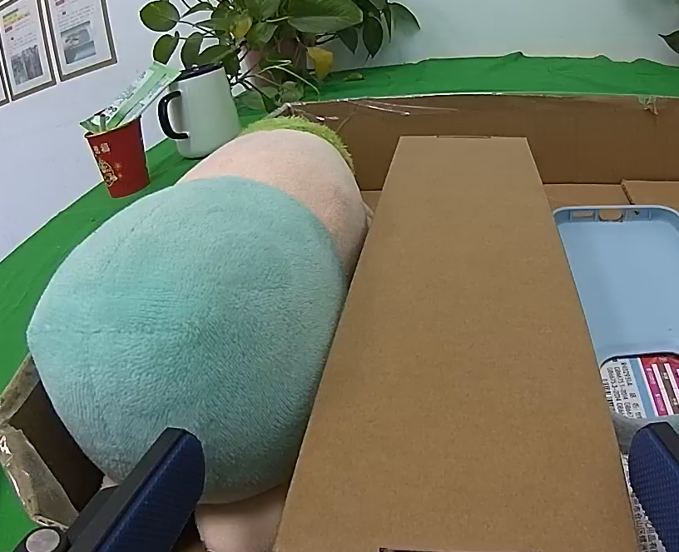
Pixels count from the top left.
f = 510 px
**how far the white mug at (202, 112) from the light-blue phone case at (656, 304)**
530 millimeters

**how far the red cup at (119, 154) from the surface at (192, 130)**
103 millimeters

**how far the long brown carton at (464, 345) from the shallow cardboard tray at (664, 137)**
311 millimeters

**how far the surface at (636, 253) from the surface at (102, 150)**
498 millimeters

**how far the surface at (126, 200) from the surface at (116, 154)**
53 millimeters

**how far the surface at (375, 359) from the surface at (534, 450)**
50 millimeters

